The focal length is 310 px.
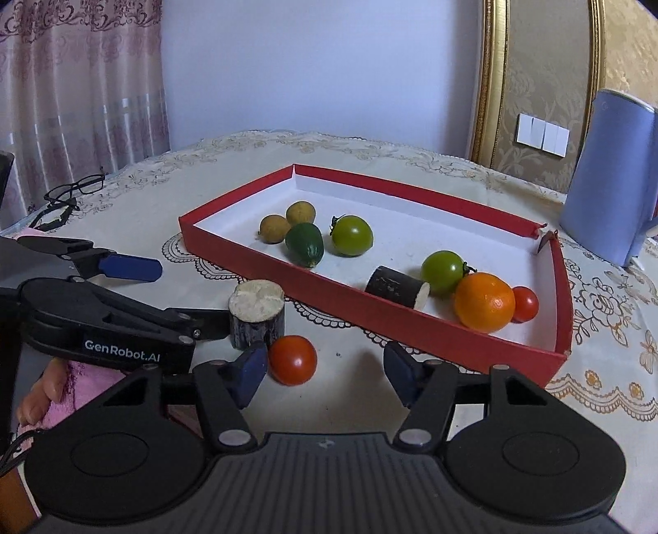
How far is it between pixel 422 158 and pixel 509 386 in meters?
0.57

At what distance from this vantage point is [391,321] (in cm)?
17.6

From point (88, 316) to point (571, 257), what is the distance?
435mm

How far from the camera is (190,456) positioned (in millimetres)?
47

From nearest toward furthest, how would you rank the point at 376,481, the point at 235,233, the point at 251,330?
the point at 376,481 < the point at 251,330 < the point at 235,233

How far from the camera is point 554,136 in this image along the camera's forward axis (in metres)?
0.64

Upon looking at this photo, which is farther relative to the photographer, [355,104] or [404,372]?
[355,104]

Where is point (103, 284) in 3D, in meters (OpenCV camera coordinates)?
(-0.198, 0.009, 0.221)

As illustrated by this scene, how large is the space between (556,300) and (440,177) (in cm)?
33.4

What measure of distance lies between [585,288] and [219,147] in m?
0.70

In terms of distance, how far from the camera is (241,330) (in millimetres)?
165

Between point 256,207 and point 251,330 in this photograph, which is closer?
point 251,330

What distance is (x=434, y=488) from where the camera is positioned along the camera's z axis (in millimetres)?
41

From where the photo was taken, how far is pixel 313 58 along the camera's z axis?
32.51 inches

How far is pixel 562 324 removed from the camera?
0.524 ft

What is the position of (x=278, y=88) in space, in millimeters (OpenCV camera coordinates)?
(-166, -643, 916)

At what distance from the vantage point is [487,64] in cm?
59.9

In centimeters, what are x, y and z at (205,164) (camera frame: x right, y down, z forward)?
(-22.4, -20.5, 51.3)

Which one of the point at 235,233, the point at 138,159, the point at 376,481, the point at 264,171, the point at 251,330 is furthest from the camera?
the point at 138,159

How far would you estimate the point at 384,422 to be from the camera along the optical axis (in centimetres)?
14.1

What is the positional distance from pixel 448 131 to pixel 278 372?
936 mm

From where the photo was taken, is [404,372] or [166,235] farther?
[166,235]

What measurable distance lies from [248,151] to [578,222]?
23.44 inches
